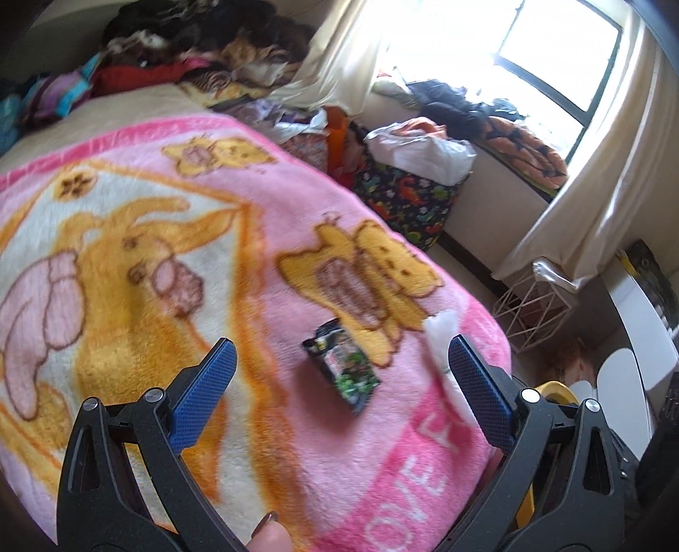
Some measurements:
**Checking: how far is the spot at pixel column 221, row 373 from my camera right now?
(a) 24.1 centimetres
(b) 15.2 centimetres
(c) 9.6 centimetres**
(c)

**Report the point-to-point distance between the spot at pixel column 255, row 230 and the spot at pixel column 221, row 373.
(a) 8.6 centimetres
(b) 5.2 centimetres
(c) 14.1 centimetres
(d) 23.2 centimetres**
(d)

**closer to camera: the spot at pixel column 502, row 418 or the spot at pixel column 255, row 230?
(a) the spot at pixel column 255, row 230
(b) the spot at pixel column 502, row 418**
(b)

